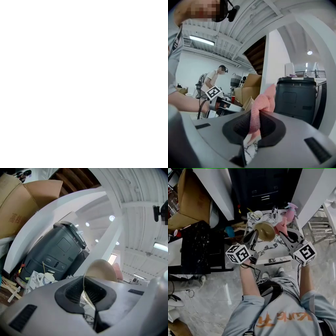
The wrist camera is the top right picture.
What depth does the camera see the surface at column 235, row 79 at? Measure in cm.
about 171.9 centimetres

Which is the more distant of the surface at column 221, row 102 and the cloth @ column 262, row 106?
the surface at column 221, row 102

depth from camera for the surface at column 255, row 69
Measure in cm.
about 251.7 centimetres

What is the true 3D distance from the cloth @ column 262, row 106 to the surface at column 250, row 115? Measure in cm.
about 3.0 centimetres

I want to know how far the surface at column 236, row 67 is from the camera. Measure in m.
about 3.373 metres

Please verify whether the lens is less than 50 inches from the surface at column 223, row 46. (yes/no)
no

